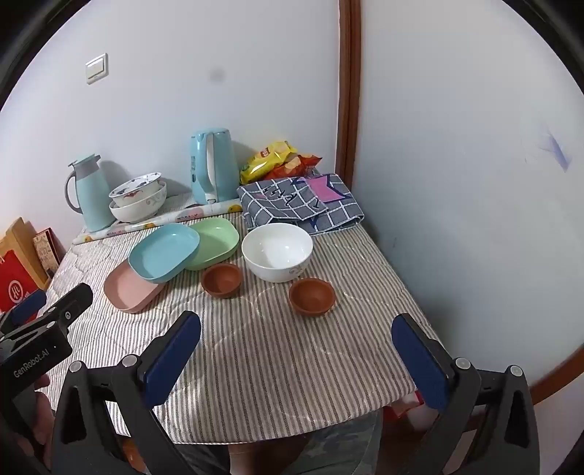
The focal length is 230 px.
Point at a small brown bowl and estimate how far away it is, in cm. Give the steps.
Pixel: (311, 297)
Edges: (288, 297), (335, 297)
Size in pixels = 335 − 288 = 47 px
Real size ≈ 7.1 cm
Distance from the camera = focal length × real size / size in pixels = 230 × 7.1 / 47 = 34.7 cm
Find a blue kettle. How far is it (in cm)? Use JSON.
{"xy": [214, 165], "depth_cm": 51.1}
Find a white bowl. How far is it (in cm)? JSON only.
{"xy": [276, 251], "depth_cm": 42.0}
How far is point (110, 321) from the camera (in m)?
0.297
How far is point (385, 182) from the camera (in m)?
0.572
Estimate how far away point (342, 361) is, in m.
0.282
